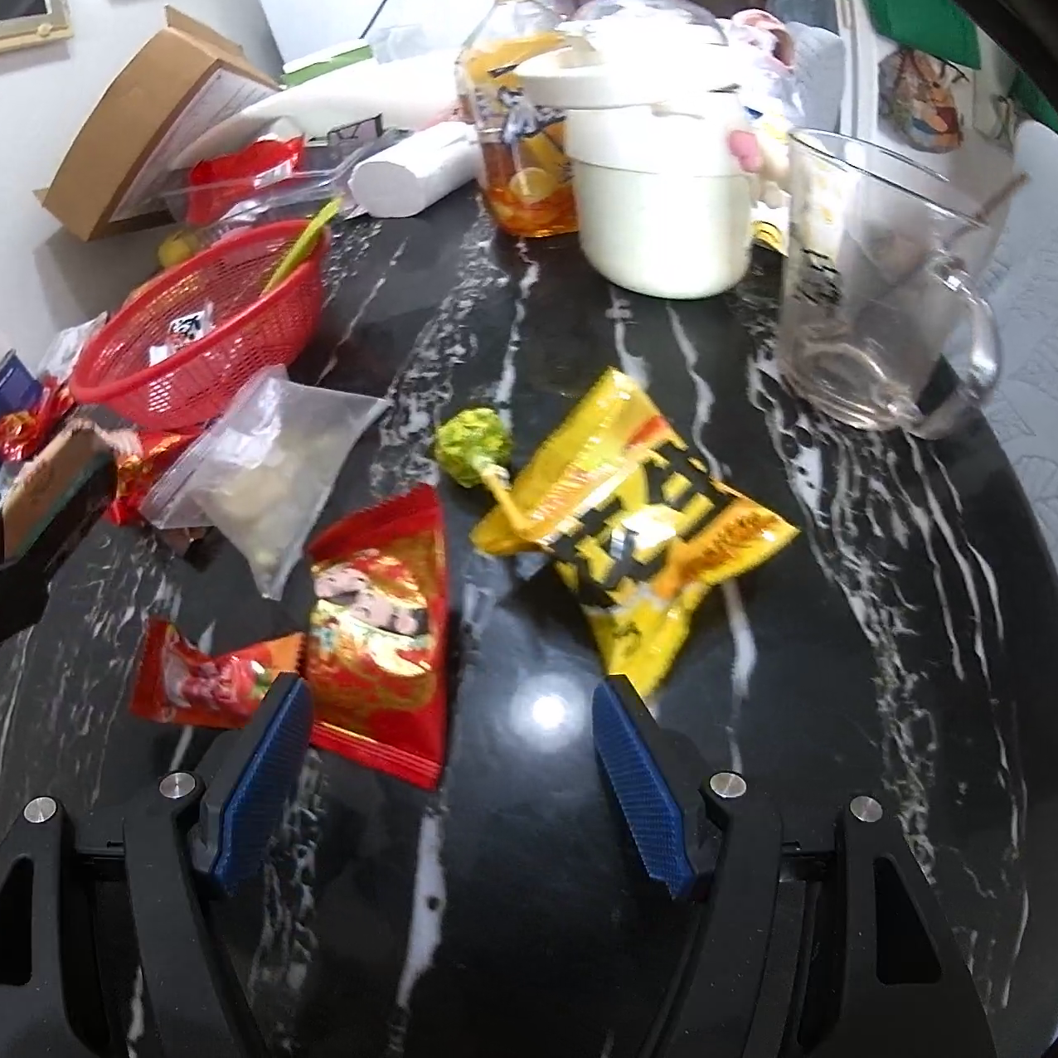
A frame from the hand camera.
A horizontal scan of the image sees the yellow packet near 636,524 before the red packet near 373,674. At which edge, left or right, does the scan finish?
left
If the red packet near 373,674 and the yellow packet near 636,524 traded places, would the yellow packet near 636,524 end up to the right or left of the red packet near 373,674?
left
